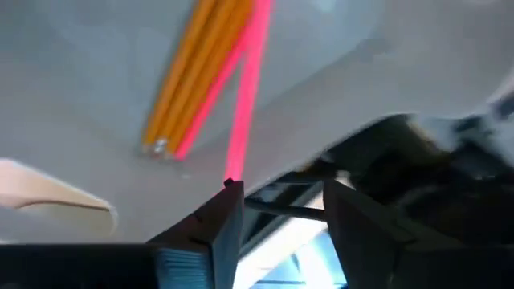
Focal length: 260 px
The distance separating the pink stick located at (234, 55) from the fingertips is 3.5 in.
